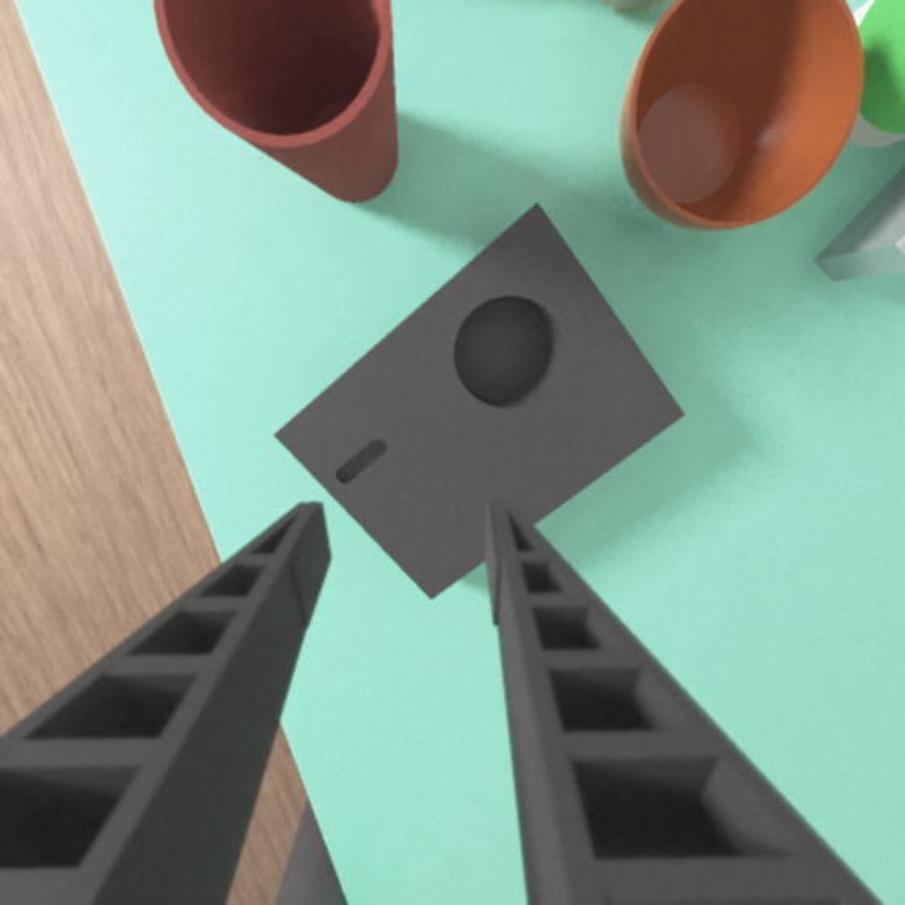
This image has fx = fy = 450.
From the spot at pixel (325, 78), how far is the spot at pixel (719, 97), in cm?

19 cm

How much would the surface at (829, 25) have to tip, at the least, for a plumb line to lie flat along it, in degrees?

4°

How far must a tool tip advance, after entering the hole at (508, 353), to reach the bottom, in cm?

3 cm

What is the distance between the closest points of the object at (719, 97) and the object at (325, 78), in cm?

9 cm

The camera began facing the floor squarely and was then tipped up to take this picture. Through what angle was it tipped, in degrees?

15°

